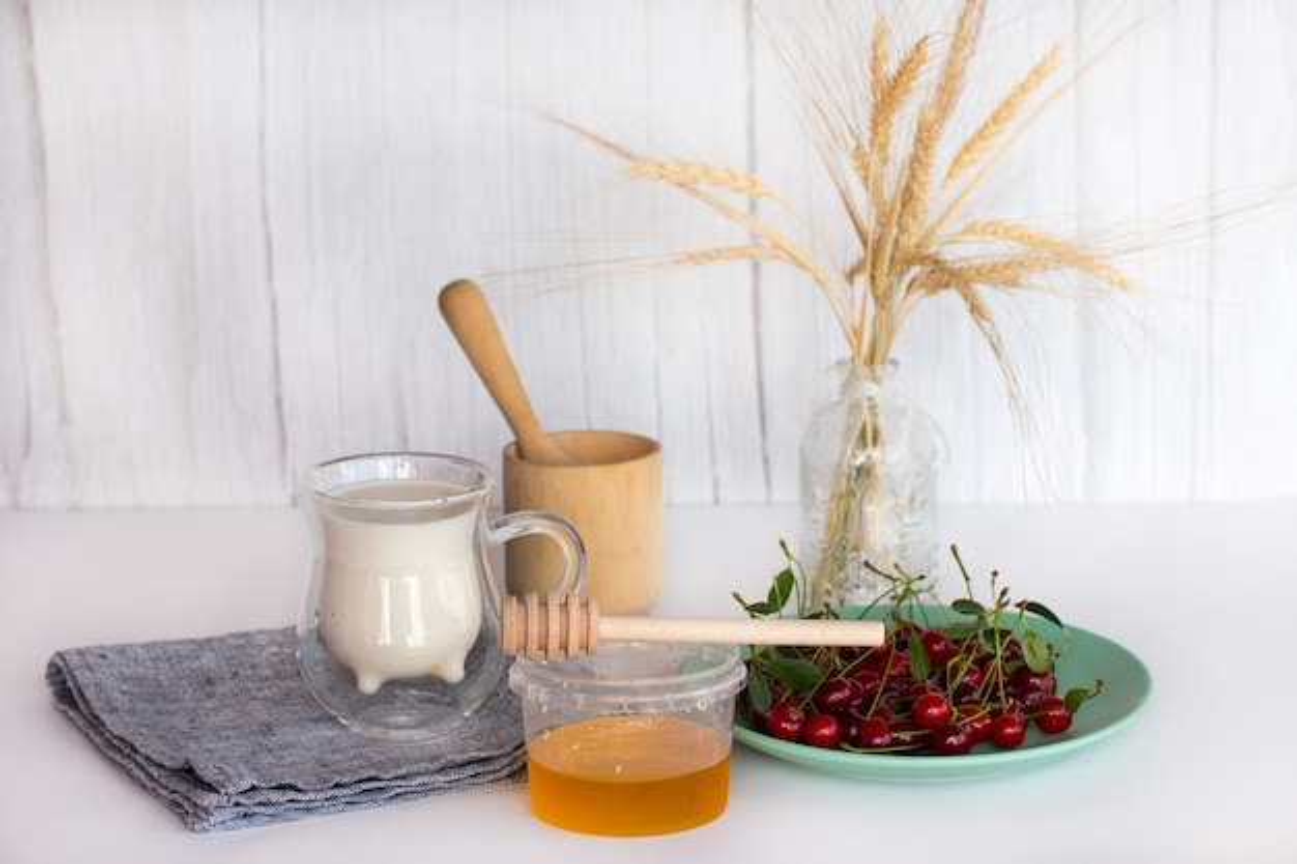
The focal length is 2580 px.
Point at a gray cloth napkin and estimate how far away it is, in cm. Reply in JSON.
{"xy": [262, 732], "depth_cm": 114.6}
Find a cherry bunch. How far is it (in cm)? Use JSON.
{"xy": [914, 676], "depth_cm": 113.7}
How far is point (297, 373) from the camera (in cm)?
154.8
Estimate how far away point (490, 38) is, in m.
1.500
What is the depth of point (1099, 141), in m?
1.488
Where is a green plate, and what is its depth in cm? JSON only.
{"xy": [991, 759], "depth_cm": 107.9}
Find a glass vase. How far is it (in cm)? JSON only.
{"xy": [867, 487], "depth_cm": 134.3}
